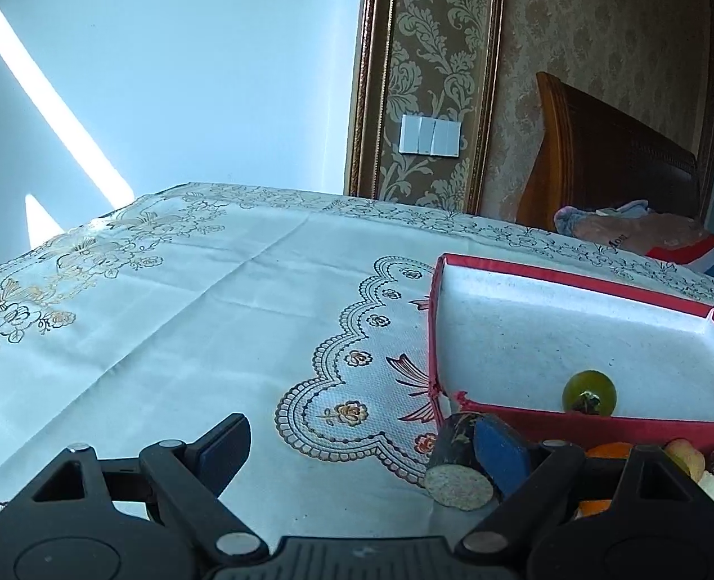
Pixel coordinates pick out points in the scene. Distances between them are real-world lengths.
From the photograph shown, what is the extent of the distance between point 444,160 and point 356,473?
0.919m

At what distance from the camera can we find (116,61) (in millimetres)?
612

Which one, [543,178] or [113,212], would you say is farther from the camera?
[543,178]

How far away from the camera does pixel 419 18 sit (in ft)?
2.586

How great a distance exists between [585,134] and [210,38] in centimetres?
110.8

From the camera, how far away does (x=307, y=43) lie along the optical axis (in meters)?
0.749

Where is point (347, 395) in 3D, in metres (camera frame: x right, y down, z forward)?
(-0.005, 0.059, 0.233)

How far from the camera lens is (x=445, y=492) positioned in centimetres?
16.6

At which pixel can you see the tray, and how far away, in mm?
[592, 425], 180 mm

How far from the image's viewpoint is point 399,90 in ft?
2.774

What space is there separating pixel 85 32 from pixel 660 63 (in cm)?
223.2

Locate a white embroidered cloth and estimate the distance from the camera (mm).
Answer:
(170, 327), 276 mm

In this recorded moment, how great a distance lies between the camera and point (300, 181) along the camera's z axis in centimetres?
86.7

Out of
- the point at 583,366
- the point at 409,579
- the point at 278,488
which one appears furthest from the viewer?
the point at 583,366

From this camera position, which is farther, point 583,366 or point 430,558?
point 583,366

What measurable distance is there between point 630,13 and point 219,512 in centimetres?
201.2

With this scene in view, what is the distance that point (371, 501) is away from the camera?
0.549ft

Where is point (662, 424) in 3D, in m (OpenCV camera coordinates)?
(0.167, 0.070, 0.176)

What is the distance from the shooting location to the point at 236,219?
0.508 m
